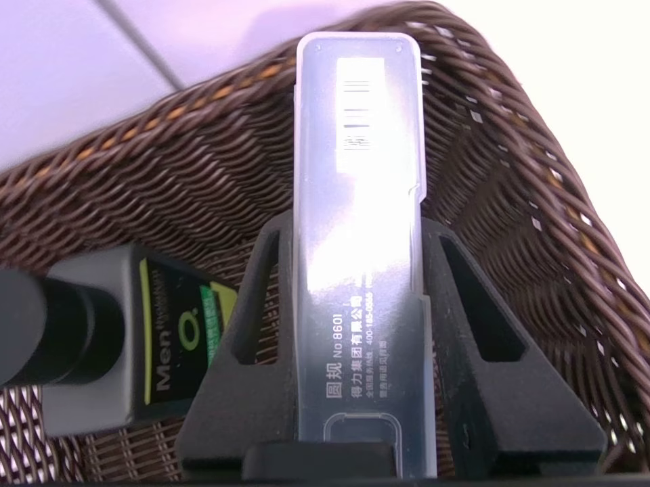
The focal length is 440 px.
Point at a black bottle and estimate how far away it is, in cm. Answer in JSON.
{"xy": [100, 332], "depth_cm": 13.4}
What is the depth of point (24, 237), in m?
0.207
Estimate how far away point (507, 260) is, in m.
0.178
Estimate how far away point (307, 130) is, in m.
0.155
